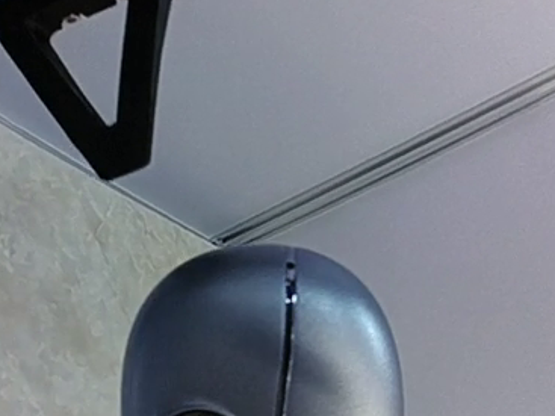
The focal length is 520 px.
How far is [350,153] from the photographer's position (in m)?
0.733

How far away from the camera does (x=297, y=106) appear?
63.2cm

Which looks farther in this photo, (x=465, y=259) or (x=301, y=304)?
(x=465, y=259)

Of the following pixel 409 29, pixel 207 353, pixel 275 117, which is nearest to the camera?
pixel 207 353

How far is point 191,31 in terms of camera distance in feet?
1.645

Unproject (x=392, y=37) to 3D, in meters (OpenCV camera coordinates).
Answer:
(0.134, -0.196, 0.564)

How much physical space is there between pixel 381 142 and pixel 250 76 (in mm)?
245

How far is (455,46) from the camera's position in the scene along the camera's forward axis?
592 mm

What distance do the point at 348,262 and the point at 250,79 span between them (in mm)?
305

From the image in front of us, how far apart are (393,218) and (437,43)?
0.259 m

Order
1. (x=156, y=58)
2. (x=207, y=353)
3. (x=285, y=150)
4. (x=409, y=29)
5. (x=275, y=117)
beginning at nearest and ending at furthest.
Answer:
(x=207, y=353) < (x=156, y=58) < (x=409, y=29) < (x=275, y=117) < (x=285, y=150)

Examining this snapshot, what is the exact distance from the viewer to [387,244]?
71.6 cm

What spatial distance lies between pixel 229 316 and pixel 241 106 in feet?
1.829

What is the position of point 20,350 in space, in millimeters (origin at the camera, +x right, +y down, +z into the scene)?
(-212, 119, 381)

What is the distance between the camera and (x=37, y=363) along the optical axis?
38.9 centimetres

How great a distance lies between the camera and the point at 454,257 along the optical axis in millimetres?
660

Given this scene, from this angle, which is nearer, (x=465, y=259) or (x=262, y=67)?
(x=262, y=67)

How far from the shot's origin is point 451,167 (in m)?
0.711

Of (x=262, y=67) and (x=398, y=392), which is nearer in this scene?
(x=398, y=392)

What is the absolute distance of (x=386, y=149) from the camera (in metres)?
0.744

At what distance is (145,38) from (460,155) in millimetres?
648

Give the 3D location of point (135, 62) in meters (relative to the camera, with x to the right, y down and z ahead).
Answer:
(-0.040, -0.041, 0.138)

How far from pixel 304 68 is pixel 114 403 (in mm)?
414
